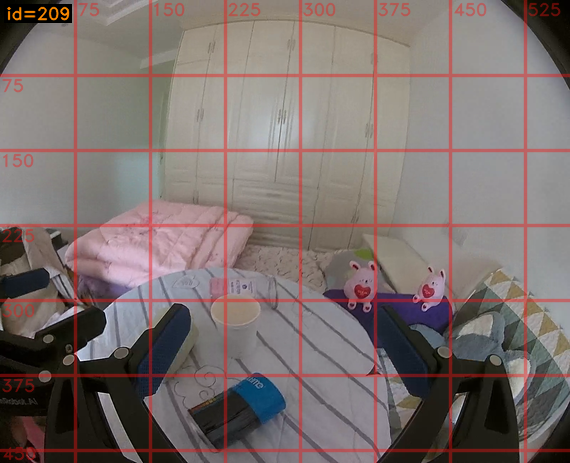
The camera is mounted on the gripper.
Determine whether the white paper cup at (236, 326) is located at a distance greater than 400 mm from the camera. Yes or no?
No.
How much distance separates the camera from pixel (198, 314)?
Approximately 393 mm.
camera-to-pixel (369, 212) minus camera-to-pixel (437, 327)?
By about 1305 mm.
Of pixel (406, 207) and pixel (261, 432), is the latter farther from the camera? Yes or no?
No.
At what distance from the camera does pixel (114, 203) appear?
That's 2268 mm.
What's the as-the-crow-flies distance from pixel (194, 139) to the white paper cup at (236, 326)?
Somewhere around 2067 mm.
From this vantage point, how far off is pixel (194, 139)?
About 1831 mm from the camera.
